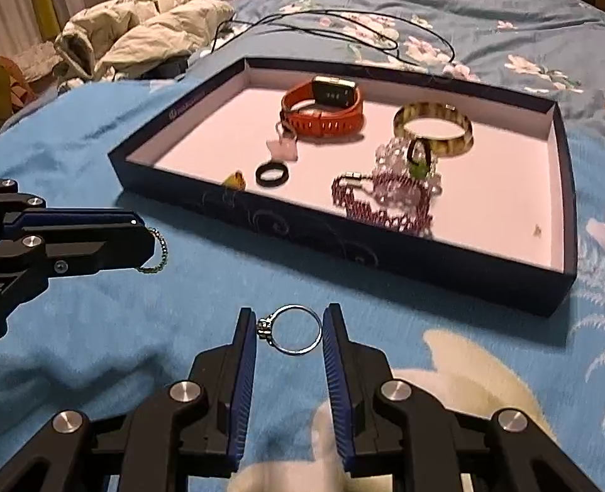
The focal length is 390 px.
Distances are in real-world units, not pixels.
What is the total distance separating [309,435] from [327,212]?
0.330 feet

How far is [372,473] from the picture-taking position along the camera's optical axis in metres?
0.07

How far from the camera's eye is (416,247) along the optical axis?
17.1cm

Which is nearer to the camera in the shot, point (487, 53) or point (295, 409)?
point (295, 409)

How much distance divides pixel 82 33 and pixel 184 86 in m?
0.51

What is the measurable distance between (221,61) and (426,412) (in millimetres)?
626

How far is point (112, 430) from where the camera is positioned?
0.235 feet

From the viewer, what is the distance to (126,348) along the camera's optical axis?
17.4cm

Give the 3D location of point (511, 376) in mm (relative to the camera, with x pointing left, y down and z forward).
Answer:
(-91, 57, 143)

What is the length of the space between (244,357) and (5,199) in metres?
0.12

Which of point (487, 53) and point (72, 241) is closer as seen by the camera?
point (72, 241)

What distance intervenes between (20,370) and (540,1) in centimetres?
152.4

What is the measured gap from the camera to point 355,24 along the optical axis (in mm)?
697

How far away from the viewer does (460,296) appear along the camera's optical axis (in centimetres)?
17.8

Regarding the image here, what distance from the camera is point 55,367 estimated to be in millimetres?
165

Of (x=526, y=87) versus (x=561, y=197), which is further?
(x=526, y=87)

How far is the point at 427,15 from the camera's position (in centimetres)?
83.2

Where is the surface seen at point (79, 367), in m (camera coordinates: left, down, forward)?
(0.112, 0.063, 0.165)

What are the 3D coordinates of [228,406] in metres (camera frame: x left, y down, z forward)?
(0.016, 0.036, 0.079)

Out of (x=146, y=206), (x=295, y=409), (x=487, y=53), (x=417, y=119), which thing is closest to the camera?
(x=295, y=409)

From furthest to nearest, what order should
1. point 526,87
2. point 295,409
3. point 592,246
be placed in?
point 526,87
point 592,246
point 295,409

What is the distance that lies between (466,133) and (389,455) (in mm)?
244

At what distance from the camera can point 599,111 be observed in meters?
0.49
